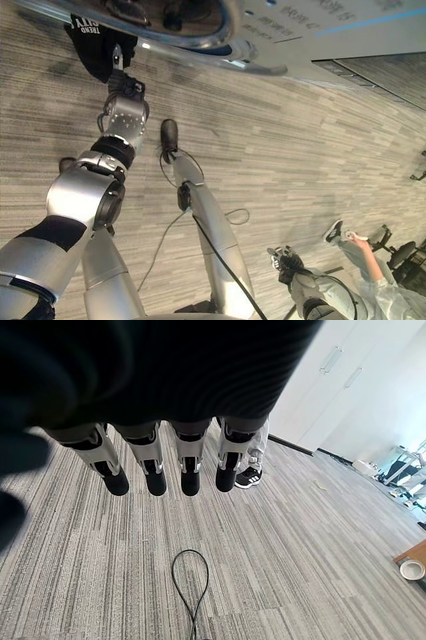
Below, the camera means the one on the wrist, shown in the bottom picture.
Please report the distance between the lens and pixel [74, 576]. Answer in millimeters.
Approx. 497mm

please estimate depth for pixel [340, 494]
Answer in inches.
Approx. 68.7in

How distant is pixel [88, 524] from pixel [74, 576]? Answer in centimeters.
Approx. 15.9cm

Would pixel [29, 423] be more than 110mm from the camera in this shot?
No

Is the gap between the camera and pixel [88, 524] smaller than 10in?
No

